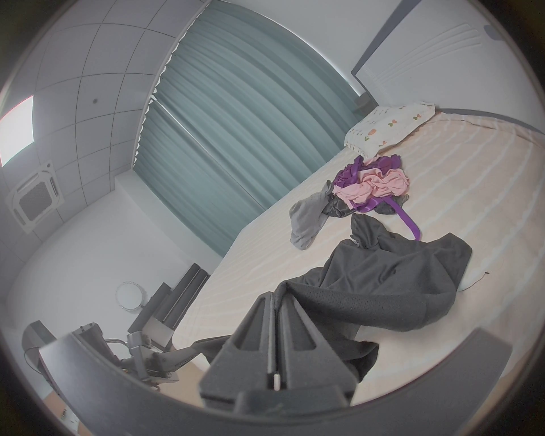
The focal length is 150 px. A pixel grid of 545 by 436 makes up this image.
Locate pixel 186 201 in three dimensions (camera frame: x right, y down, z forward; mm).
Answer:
(-1522, -285, 2373)

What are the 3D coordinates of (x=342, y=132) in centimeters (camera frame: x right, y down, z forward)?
(74.3, -89.0, 131.6)

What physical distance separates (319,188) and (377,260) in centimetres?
69.1

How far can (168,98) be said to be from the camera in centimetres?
143.9

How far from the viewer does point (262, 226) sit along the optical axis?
1.259m

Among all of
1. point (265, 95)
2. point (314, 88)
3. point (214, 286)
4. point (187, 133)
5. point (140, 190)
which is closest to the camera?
point (214, 286)

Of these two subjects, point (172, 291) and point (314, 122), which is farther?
point (172, 291)

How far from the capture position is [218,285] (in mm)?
950

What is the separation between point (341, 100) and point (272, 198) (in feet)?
4.555

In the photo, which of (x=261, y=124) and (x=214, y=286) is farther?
(x=261, y=124)

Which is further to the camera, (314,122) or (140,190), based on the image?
(140,190)

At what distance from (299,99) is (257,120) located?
20.24 inches

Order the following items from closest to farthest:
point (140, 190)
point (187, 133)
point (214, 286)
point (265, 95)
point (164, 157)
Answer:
point (214, 286) < point (265, 95) < point (187, 133) < point (164, 157) < point (140, 190)

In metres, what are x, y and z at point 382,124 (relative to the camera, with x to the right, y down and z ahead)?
(0.536, -0.454, 0.529)

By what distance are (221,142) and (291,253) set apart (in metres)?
1.694

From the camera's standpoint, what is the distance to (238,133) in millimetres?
1563

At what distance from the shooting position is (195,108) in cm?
147.2

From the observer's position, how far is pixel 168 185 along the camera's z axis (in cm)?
228.8

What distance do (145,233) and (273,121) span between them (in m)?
2.985

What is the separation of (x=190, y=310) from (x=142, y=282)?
6.368ft

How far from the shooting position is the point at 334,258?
36.4 centimetres

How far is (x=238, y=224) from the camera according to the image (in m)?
2.333

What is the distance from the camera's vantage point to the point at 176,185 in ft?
7.333
